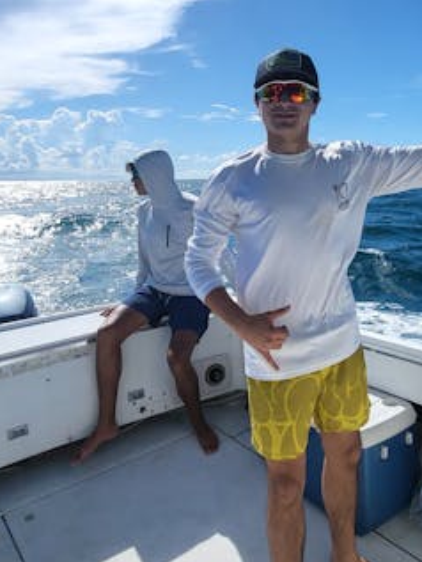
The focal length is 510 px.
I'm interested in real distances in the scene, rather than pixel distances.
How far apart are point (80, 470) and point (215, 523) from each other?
732 mm

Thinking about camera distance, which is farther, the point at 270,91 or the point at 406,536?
the point at 406,536

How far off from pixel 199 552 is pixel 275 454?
30.3 inches

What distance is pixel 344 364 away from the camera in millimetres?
1446

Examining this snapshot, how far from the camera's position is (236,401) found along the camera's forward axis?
2.96m

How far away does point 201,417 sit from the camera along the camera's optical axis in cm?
262

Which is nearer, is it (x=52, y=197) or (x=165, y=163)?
(x=165, y=163)

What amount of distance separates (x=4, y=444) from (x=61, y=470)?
29 cm

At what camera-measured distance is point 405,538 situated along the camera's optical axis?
188 centimetres

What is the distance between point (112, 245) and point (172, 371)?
7.94 metres

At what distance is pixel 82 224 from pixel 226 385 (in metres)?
12.8

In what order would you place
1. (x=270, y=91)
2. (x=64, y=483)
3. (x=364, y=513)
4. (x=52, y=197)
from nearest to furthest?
(x=270, y=91) < (x=364, y=513) < (x=64, y=483) < (x=52, y=197)

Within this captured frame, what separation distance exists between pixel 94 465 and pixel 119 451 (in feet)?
0.44

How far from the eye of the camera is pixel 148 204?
2799mm

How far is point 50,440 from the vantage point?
248 cm

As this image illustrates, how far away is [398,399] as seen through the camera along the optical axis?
2.01 metres

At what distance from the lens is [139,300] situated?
2.64 m

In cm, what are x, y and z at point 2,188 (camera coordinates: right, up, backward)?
(-2465, 1147, -6445)

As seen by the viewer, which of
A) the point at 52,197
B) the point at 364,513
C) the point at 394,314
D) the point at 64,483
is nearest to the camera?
the point at 364,513

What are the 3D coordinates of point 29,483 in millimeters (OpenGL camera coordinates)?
(-771, -867, -2430)

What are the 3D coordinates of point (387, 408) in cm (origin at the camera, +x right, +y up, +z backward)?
(67, -47, -192)

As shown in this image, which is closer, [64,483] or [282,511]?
[282,511]

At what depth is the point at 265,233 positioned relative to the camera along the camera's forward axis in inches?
51.2
